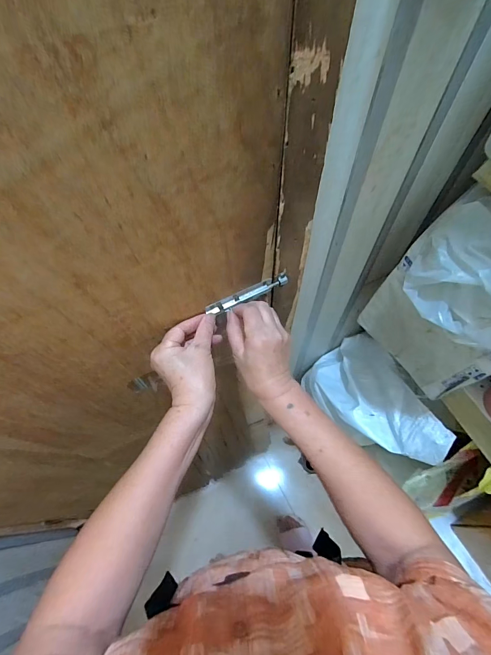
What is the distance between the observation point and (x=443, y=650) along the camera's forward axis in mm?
205

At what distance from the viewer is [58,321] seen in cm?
31.2

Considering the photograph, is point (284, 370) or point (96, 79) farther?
point (284, 370)

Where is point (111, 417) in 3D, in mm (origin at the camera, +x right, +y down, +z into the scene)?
(-224, 151, 554)

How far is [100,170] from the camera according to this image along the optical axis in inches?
8.62

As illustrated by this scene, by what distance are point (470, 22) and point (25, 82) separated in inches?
13.89

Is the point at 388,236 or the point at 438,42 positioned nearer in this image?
the point at 438,42

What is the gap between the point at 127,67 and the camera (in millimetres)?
182

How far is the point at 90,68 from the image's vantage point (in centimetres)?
17.5

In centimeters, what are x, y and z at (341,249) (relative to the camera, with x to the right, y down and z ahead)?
(14.3, -11.6, 49.4)

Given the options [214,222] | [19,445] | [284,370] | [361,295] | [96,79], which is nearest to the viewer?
[96,79]

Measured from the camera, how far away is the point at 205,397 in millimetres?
369

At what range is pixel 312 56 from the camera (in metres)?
0.232

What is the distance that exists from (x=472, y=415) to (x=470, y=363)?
189 millimetres

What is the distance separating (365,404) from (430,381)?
7.21 inches

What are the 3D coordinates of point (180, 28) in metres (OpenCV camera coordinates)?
(-0.035, -0.163, 0.181)

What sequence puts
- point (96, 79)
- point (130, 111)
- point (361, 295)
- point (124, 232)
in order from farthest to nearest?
point (361, 295), point (124, 232), point (130, 111), point (96, 79)

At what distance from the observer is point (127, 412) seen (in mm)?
571

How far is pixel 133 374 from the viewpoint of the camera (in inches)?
18.28

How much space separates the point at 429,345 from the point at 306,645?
0.426 m

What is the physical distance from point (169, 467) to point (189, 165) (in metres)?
0.286
